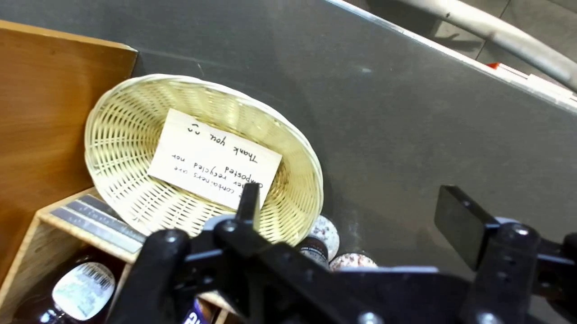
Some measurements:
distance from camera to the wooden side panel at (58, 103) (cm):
27.0
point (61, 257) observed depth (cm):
35.6
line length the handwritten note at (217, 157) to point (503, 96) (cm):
28.5
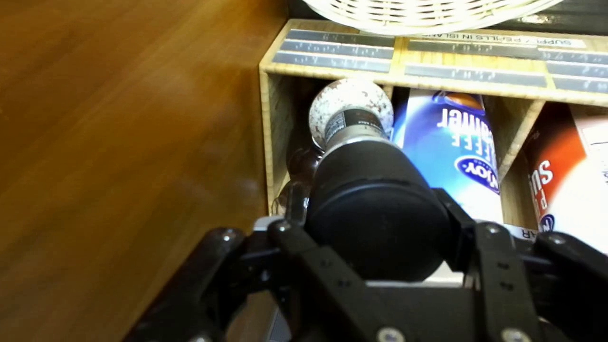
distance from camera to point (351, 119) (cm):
21.4
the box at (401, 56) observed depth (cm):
25.6
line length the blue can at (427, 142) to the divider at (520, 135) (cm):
7.8
